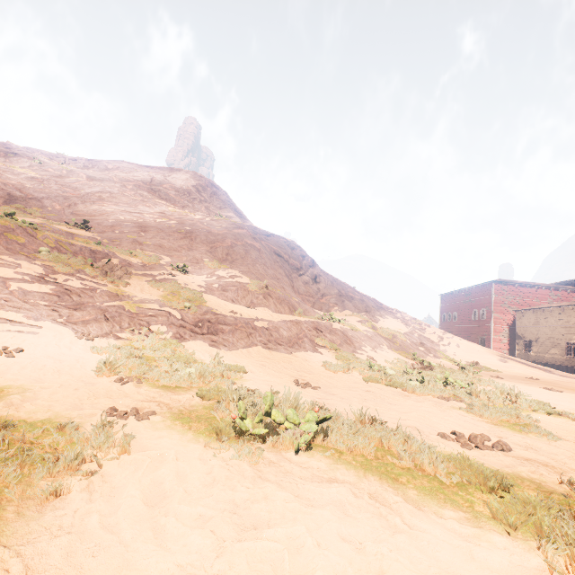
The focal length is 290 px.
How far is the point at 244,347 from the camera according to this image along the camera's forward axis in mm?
9141

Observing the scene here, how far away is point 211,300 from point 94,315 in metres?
4.71

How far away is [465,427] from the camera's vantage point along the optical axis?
4.74 meters

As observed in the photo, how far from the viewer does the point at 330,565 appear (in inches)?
62.0

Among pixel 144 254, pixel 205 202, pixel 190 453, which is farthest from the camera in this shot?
pixel 205 202

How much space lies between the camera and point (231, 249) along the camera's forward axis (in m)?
19.5

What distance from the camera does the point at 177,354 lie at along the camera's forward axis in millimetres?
6828

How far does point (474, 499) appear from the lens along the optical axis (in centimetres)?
247

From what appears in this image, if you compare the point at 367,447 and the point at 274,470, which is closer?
the point at 274,470

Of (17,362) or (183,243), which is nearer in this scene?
(17,362)

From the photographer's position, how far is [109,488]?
2.04 metres

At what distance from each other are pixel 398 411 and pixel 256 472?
3.66 m

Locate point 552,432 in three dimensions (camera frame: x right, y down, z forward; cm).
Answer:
(467, 255, 506)

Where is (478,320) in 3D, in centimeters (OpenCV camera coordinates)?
(2814, 483, 4238)

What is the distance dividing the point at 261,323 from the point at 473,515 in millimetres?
8959

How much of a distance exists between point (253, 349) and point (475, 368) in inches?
639

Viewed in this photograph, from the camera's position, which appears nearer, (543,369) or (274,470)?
(274,470)

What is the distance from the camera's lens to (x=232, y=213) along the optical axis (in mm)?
36156

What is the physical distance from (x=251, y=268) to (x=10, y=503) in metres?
17.2

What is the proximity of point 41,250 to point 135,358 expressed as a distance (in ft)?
23.3

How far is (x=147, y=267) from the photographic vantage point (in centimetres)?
1313

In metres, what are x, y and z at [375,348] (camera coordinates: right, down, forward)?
(4.66, 3.19, 15.13)

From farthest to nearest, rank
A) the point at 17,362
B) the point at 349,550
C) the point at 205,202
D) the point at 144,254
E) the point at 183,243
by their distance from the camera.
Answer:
the point at 205,202 → the point at 183,243 → the point at 144,254 → the point at 17,362 → the point at 349,550
